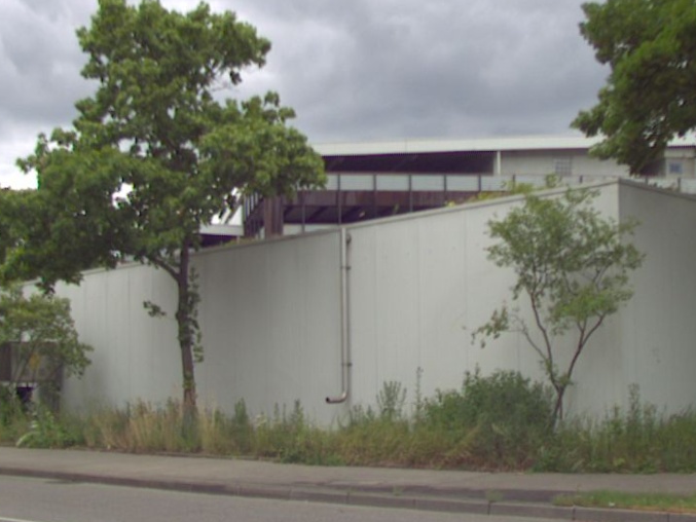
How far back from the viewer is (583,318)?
17.0 m

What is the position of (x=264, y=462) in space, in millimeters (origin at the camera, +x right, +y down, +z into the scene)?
(-1476, 3462, 17869)

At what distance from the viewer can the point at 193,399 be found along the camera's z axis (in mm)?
21231

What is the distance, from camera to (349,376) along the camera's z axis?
2091cm

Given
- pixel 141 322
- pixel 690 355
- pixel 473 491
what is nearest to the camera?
pixel 473 491

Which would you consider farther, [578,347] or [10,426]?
[10,426]

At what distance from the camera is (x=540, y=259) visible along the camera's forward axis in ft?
58.3

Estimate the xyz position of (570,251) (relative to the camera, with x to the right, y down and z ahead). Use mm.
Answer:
(3670, -137, 17319)

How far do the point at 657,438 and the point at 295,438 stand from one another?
620 centimetres

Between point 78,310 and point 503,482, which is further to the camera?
point 78,310

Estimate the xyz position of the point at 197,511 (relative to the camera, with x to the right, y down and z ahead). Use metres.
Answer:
(-1.87, 3.02, 12.45)

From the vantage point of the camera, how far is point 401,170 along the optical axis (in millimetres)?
80924

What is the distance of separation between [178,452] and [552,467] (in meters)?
7.89

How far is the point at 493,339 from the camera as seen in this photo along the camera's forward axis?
1842 cm

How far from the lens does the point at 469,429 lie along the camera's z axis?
53.9 feet

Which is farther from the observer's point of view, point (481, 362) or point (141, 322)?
point (141, 322)

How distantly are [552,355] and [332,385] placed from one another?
545cm

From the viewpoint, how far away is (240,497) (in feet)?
45.9

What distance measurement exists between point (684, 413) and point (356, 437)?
17.0 feet

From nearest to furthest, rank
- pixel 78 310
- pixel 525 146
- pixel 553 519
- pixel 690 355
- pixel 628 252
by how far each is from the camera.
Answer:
pixel 553 519, pixel 628 252, pixel 690 355, pixel 78 310, pixel 525 146

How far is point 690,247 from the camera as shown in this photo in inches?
723

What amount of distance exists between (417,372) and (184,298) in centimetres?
579

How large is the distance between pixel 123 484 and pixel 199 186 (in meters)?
7.81
